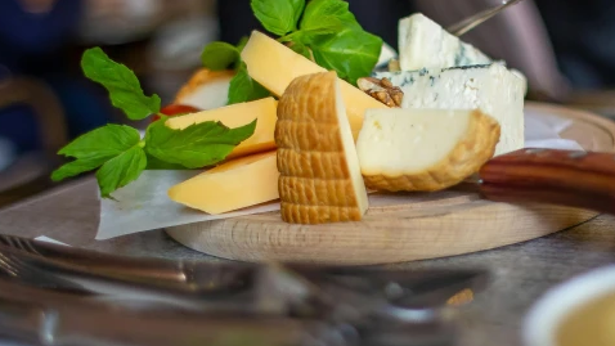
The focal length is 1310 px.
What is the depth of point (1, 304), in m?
0.397
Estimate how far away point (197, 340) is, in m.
0.366
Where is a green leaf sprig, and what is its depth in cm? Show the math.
Pixel: (135, 148)
Edges: (58, 151), (251, 135)
Size in the image = √((251 − 58)² + (151 − 135)²) = 194 px
True size ≈ 7.4 cm
Depth = focal length × true size ÷ size in the image = 1310 × 7.4 ÷ 194 = 50.0 cm
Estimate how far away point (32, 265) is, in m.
0.431
